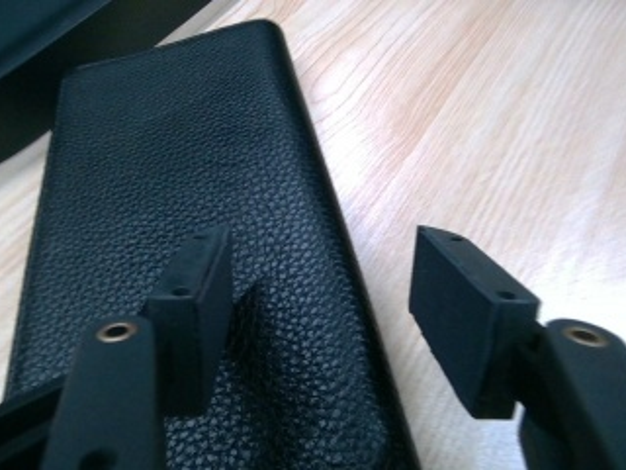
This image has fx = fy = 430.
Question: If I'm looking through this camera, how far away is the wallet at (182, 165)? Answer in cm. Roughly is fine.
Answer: 14 centimeters.

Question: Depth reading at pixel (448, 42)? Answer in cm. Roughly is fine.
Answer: 19 centimeters.

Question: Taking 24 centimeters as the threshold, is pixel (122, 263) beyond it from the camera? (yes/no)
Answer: No.

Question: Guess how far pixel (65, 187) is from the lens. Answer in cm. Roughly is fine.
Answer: 13 centimeters.

